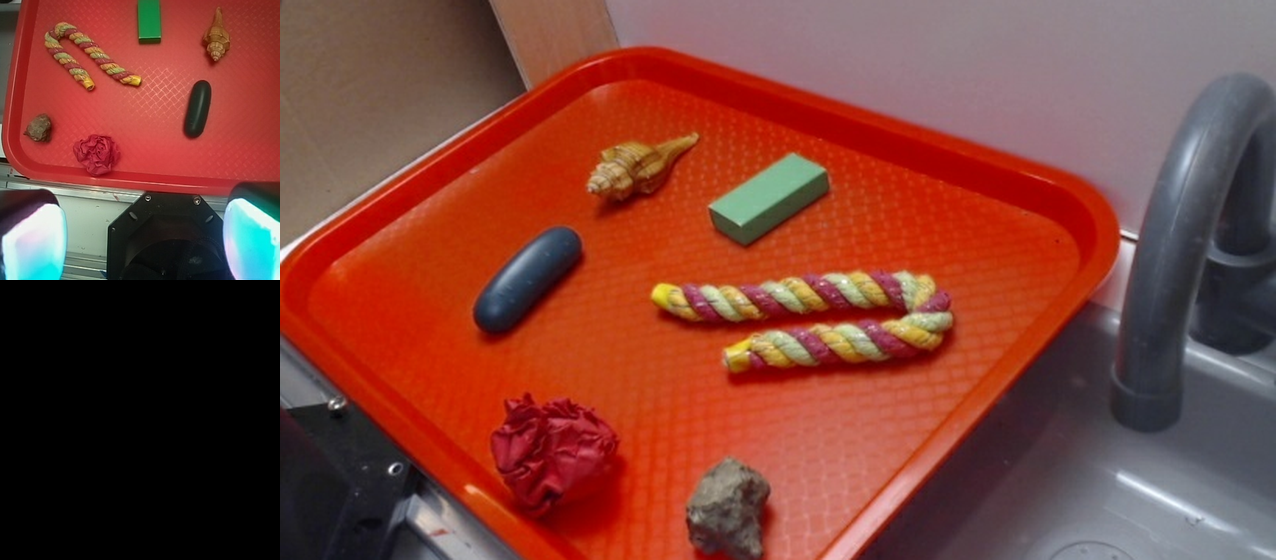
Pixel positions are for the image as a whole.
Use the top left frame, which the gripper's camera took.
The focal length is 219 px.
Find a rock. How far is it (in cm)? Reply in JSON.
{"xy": [38, 127], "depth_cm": 27.0}
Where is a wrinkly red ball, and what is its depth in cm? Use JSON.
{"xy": [96, 154], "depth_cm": 25.8}
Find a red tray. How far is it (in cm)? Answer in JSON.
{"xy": [267, 62], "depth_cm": 29.7}
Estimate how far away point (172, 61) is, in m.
0.30
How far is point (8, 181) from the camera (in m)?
0.29
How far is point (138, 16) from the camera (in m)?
0.29
